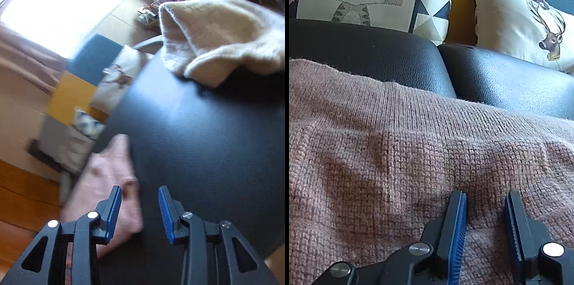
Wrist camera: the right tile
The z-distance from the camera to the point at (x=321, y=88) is 0.151 metres.
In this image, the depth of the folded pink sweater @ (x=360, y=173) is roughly 0.115 metres.
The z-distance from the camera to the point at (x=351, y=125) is 0.136 metres.
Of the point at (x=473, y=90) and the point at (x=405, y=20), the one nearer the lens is the point at (x=473, y=90).
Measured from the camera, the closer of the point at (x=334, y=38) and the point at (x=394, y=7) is the point at (x=334, y=38).
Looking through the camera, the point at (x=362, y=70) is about 0.237 metres away.
